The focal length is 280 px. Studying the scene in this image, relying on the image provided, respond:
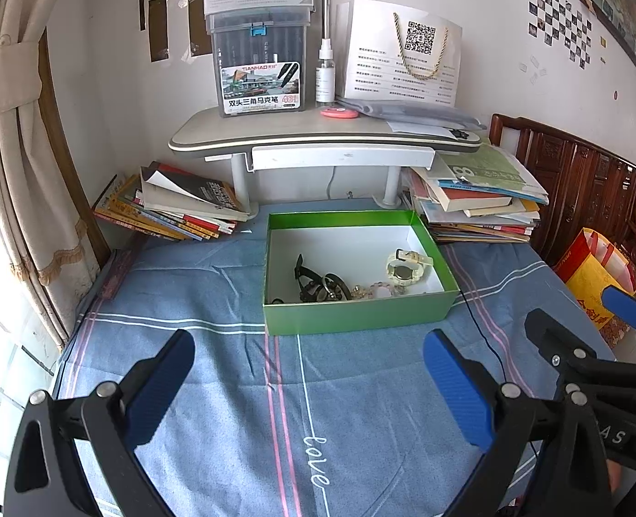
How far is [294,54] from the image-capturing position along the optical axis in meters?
0.350

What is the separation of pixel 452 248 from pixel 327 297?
0.939 feet

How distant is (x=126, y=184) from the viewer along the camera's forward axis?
493mm

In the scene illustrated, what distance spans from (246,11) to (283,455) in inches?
23.16

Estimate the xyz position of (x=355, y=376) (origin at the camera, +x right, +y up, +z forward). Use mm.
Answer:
(51, -157, 351)

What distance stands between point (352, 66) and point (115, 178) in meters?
0.556

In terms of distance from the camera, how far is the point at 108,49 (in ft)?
1.114

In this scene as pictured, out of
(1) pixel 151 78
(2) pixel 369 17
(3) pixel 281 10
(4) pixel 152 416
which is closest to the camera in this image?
(4) pixel 152 416

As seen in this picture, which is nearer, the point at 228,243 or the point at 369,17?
the point at 369,17

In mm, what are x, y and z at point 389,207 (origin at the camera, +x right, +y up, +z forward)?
(174, 123, 659)

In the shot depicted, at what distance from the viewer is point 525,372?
33.1cm

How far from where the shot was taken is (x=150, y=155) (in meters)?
0.536

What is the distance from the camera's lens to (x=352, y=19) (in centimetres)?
34.6

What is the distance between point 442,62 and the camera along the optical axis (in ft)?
1.315

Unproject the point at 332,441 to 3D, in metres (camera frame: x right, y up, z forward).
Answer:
(0.020, -0.217, 0.284)

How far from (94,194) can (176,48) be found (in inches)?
13.47

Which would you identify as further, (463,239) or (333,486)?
(463,239)

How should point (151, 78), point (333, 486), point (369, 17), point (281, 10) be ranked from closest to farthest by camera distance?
point (333, 486) → point (281, 10) → point (369, 17) → point (151, 78)

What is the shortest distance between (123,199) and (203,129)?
0.809ft

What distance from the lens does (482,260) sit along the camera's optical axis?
1.667 ft

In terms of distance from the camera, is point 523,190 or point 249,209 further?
point 249,209

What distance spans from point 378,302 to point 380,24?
0.452 meters

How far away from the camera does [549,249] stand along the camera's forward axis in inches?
37.10
